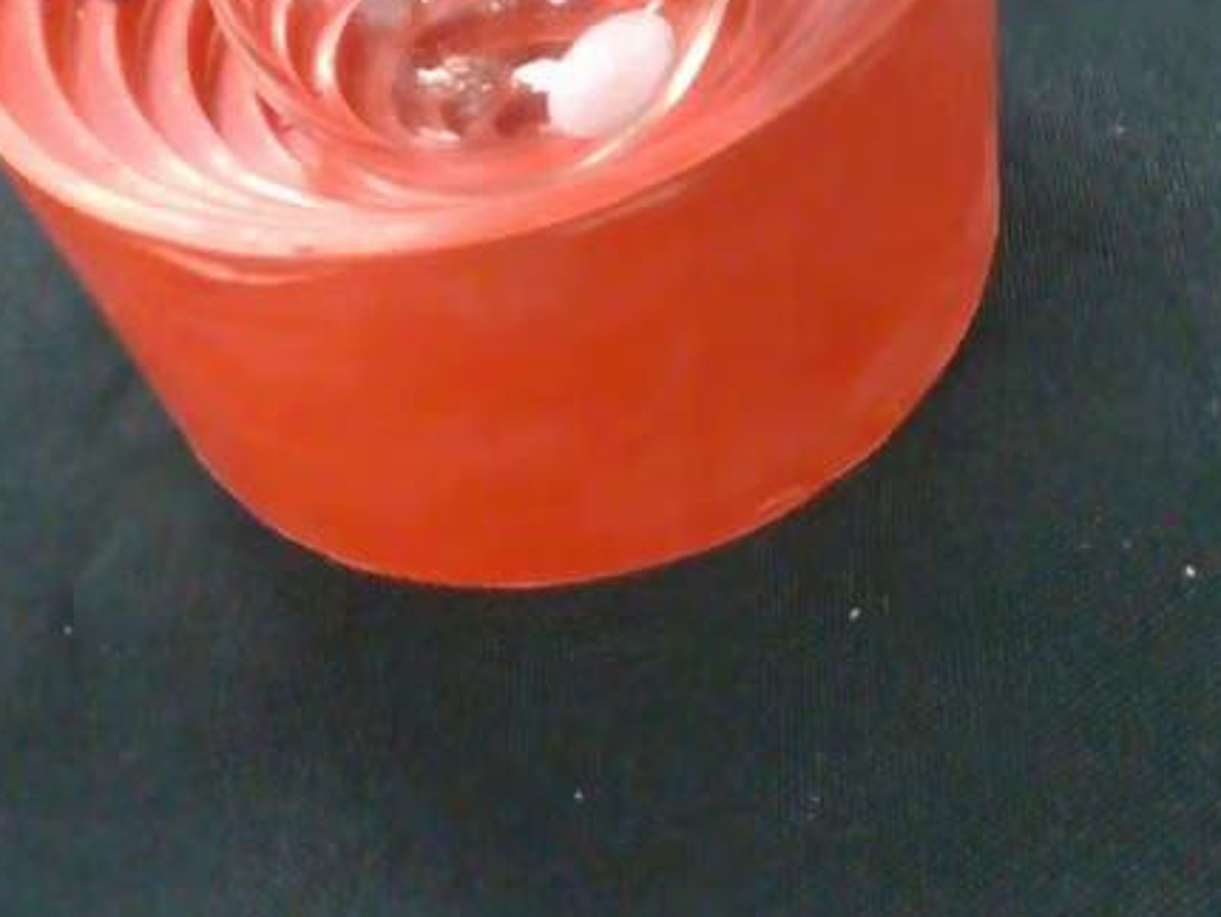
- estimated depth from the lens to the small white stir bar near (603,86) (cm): 15
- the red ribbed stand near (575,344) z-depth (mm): 135
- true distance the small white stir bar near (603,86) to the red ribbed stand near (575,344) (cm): 3
